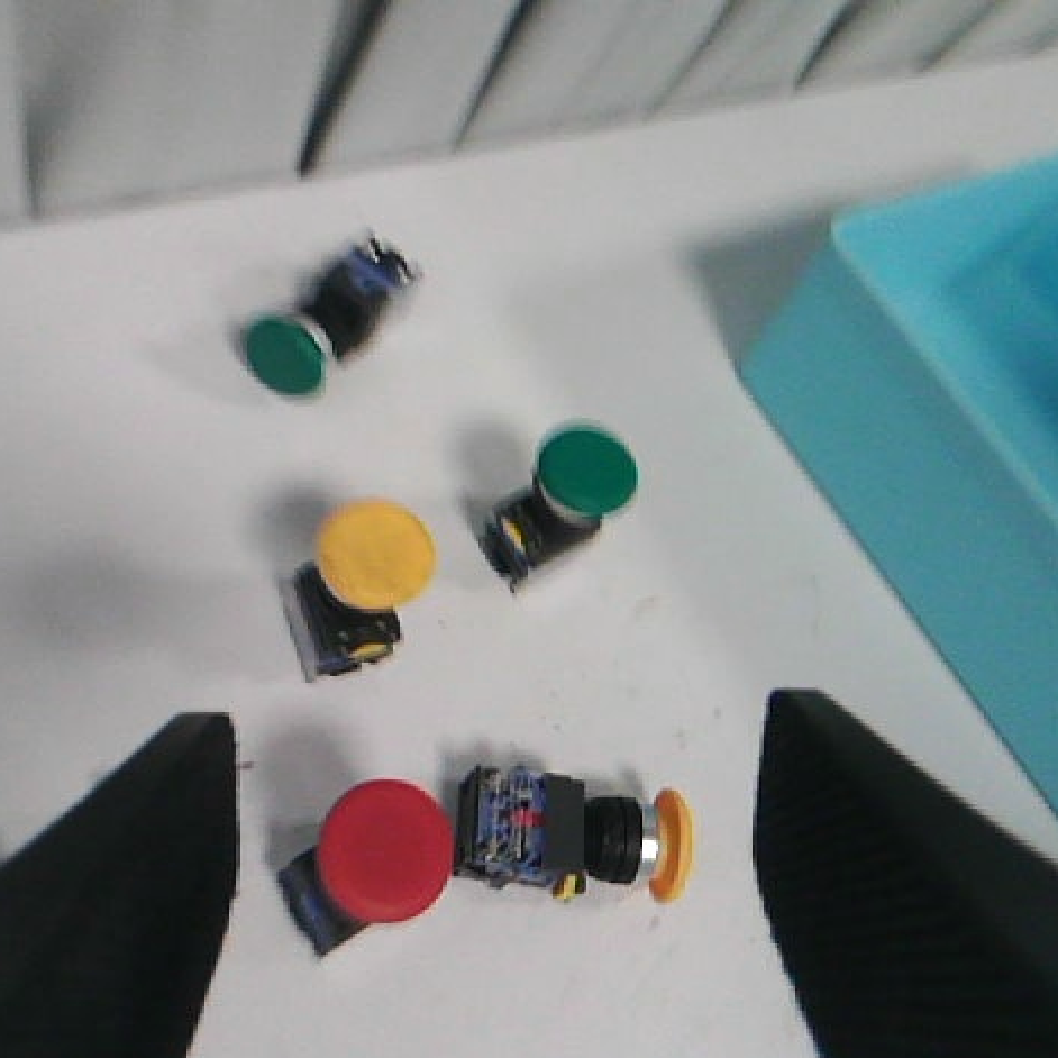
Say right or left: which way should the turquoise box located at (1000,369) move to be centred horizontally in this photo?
left

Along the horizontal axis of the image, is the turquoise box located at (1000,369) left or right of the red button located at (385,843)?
right

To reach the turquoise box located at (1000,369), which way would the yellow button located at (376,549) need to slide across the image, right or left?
right

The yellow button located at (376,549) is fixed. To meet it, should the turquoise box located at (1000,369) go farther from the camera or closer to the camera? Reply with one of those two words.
closer

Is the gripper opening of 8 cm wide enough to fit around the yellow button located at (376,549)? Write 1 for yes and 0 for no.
1

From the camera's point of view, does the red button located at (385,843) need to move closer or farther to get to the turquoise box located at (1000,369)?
farther

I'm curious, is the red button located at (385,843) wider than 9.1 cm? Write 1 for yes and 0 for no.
0

